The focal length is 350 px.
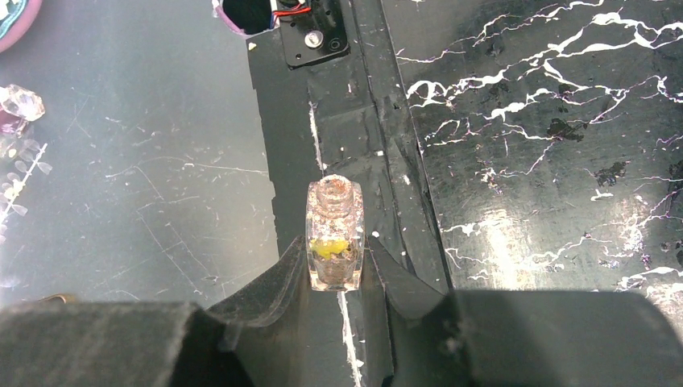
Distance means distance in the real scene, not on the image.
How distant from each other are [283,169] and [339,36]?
15.1 cm

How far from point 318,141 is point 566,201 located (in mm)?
227

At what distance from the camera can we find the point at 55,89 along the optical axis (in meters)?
0.449

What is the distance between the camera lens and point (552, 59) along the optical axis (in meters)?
0.311

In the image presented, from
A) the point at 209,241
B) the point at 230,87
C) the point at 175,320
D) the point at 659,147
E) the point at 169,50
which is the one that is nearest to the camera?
the point at 175,320

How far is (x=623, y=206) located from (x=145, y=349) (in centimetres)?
34.6

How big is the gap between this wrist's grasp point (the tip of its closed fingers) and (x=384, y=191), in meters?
0.187

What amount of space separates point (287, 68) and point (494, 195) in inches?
9.61

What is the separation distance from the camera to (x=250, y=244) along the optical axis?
1.133 ft

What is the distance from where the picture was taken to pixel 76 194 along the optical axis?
16.12 inches

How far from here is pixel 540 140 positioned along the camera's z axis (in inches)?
11.85

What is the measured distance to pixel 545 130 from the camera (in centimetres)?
30.2

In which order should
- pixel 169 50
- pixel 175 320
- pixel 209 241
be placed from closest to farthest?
pixel 175 320, pixel 209 241, pixel 169 50

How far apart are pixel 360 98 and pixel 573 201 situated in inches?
8.31

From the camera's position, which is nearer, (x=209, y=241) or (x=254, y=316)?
(x=254, y=316)

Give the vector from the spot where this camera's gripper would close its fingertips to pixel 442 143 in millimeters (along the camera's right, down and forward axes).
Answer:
(100, -66, 171)

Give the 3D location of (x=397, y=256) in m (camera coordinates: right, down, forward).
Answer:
(0.049, 0.053, 0.310)

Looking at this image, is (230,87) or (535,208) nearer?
(535,208)

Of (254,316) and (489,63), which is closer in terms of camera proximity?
(254,316)

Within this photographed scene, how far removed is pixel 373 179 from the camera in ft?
1.094

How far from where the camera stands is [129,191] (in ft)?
1.285

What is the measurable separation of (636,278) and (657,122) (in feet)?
0.423

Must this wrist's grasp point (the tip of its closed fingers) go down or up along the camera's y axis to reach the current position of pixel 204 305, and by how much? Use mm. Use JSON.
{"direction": "down", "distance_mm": 89}

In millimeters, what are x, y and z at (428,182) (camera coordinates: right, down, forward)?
(79, -13, 318)

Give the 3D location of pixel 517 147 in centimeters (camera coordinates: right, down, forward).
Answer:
(15.4, -4.4, 30.4)

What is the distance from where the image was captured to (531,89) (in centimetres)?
31.1

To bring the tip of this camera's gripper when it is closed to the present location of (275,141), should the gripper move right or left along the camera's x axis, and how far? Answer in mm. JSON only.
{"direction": "left", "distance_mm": 61}
